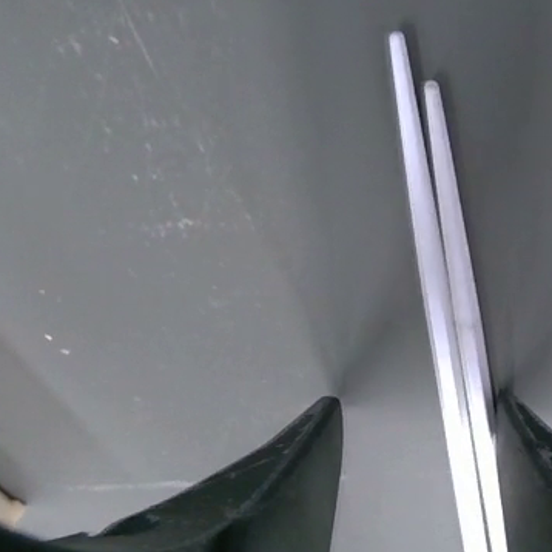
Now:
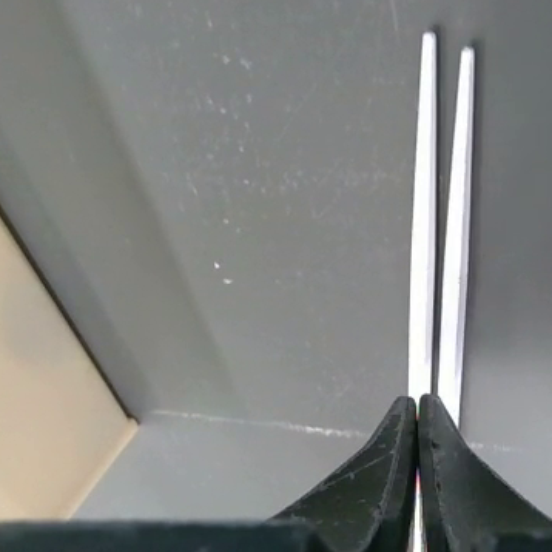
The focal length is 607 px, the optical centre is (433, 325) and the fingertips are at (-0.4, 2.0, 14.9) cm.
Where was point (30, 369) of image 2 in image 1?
out of view
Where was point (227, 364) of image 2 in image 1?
[94, 433]
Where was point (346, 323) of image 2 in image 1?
[201, 375]
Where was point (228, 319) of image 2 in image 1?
[79, 387]
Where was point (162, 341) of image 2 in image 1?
[19, 420]
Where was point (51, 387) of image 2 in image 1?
out of view
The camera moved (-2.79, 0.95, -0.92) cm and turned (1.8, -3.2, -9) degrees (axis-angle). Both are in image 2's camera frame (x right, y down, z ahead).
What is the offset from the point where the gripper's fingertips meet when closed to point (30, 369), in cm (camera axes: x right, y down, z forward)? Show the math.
Match in image 1: out of view, so can't triangulate
Depth ~ 17.3 cm
Right of the camera ~ -11.7 cm
Down from the camera ~ 1.3 cm
Offset = (right, down, depth) - fingertips = (-11.7, 1.3, 17.3) - (-0.4, 2.0, 14.9) = (-11.3, -0.7, 2.4) cm
Is that point where the fingertips would close? no
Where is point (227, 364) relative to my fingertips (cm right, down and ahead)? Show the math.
Match in image 1: (94, 433)
Lens distortion: small
With the camera's turn undone = (94, 433) rotated by (-1.8, 3.2, 9) degrees = (122, 399)
Disparity in x = 122 - 227 = -105 px
Pixels from centre = 122 - 433 = -311 px
Depth = (focal length * move right - pixels from centre * move ahead) / disparity = (607 * (-2.79) - (-311) * (-0.92)) / (-105) = (-1693.53 - 286.12) / (-105) = -1979.65 / (-105) = 18.9 cm
Right of the camera = (x - centre x) * depth / focal length = (227 - 433) * 18.9 / 607 = -6.4 cm
Down from the camera = (y - centre y) * depth / focal length = (364 - 325) * 18.9 / 607 = 1.2 cm
Offset = (right, down, depth) - fingertips = (-6.4, 1.2, 18.9) - (-0.4, 2.0, 14.9) = (-6.0, -0.8, 4.0) cm
Is that point where the fingertips would close? no
